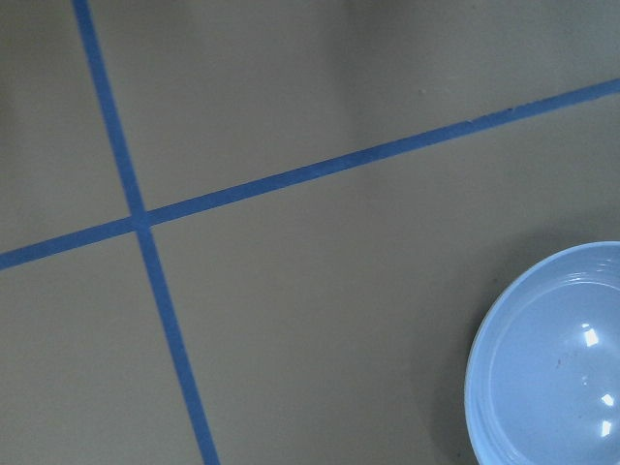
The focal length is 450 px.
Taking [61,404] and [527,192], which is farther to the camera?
[527,192]

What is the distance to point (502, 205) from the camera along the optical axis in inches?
12.56

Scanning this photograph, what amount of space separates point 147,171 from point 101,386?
14.3cm

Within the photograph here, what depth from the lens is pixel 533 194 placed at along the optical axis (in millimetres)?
321

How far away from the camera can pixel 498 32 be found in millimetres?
317

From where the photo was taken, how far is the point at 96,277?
0.962 ft

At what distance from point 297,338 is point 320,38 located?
0.671 ft

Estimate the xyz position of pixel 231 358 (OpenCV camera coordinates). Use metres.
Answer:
(-0.053, 0.083, 0.302)

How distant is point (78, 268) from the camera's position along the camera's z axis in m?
0.29

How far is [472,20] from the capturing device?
1.036 feet

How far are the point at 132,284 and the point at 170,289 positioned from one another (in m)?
0.02

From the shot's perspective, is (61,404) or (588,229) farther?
(588,229)

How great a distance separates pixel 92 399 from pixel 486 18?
0.37 metres

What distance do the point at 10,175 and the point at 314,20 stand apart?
0.22 m

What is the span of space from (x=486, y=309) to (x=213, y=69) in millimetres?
251

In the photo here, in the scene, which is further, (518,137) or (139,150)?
(518,137)

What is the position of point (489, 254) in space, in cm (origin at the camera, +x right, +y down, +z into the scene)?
(12.7, 1.4, 31.9)

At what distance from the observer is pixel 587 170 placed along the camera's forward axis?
12.73 inches

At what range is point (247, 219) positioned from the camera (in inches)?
11.91

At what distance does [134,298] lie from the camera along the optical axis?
29.6 centimetres

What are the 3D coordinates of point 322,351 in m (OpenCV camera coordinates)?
(0.008, 0.079, 0.308)
